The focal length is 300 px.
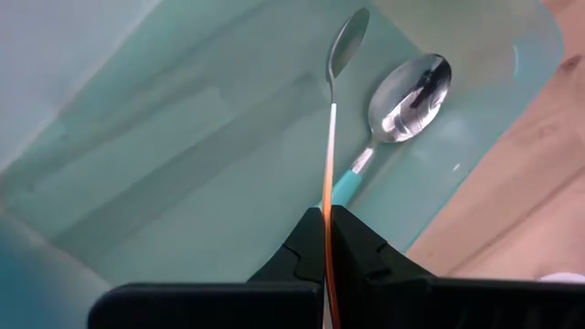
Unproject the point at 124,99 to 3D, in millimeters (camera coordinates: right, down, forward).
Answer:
(-99, -40, 170)

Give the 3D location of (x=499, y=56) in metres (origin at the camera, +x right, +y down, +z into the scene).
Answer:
(0.138, -0.075, 0.197)

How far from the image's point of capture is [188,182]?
6.95 inches

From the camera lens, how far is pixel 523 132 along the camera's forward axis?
202mm

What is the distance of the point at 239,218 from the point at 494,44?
0.667 feet

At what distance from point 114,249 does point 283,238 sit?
10.0cm

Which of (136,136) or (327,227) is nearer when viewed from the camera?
(327,227)

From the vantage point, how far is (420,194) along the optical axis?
0.640 feet

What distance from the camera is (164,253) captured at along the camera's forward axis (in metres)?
0.18

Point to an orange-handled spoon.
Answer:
(332, 119)

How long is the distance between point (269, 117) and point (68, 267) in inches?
5.78

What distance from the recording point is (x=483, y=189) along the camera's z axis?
0.657 feet

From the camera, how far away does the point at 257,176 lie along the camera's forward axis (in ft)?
0.59

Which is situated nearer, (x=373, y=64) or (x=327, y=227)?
(x=327, y=227)

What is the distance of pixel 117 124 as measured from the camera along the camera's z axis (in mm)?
170

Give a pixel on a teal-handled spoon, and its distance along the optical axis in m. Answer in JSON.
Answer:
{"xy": [406, 91], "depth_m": 0.171}

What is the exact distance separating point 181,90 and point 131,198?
0.230 feet

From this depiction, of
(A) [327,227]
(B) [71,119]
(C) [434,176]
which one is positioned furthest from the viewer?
(C) [434,176]

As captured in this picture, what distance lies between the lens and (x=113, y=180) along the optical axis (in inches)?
6.75
